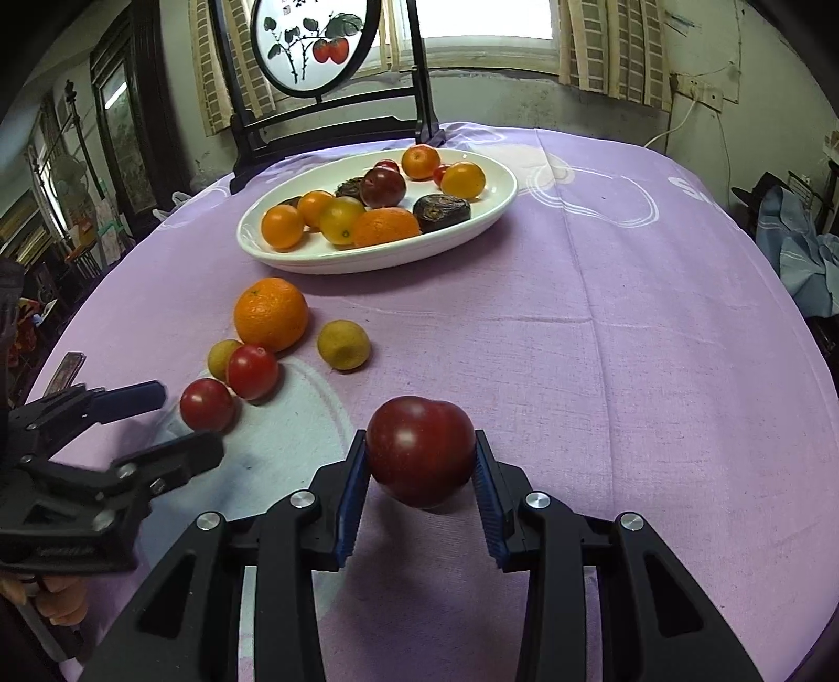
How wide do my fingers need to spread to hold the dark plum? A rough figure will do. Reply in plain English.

Something like 4 cm.

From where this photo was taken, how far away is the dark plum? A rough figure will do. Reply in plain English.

10 cm from the camera.

